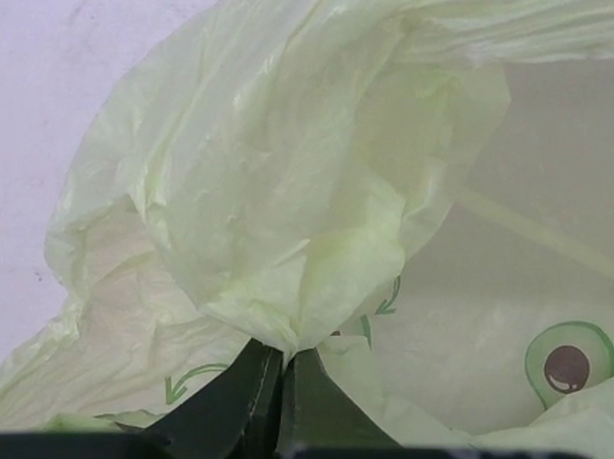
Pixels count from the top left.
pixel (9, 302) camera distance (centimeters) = 28.9
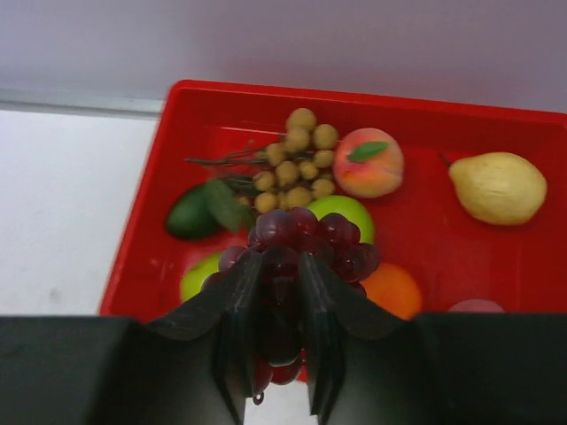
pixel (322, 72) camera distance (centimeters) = 39.5
